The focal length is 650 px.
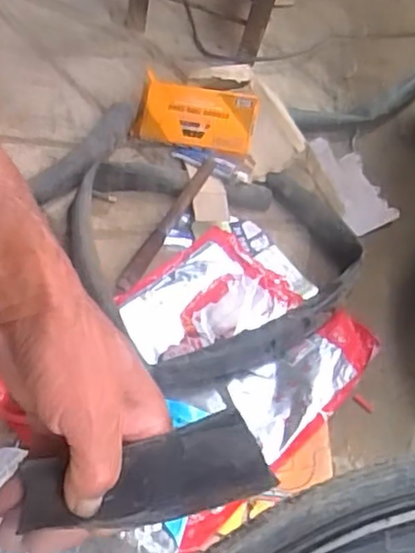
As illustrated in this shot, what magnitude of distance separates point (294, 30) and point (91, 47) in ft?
1.200

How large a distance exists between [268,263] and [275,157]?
15.9 centimetres

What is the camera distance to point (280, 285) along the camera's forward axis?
0.718 metres

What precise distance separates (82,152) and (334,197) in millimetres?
326

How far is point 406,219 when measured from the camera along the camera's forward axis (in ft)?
2.676

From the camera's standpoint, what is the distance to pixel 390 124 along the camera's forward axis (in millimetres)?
965

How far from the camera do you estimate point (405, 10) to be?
4.146 ft

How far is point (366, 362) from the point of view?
2.209 ft

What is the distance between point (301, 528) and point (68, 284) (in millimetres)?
176

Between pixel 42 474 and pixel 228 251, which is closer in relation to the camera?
pixel 42 474

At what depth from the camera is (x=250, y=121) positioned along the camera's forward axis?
0.792 m

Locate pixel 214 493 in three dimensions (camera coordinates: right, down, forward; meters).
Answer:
(0.003, 0.106, 0.328)

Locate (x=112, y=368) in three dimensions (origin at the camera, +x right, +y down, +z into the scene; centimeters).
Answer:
(-4.6, 4.4, 31.6)

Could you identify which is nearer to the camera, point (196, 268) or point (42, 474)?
point (42, 474)

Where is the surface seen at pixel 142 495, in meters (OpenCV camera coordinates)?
(-0.033, 0.111, 0.338)

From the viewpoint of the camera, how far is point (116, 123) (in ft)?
2.648

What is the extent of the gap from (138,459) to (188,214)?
1.433 ft

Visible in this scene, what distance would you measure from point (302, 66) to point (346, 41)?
14.0 cm

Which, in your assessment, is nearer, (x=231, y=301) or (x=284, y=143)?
(x=231, y=301)

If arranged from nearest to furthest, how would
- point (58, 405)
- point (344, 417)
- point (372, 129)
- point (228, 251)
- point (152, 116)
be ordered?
1. point (58, 405)
2. point (344, 417)
3. point (228, 251)
4. point (152, 116)
5. point (372, 129)

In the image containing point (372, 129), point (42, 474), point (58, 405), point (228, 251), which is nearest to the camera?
point (58, 405)

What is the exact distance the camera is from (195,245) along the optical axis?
0.726 metres

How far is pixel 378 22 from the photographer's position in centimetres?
126.1
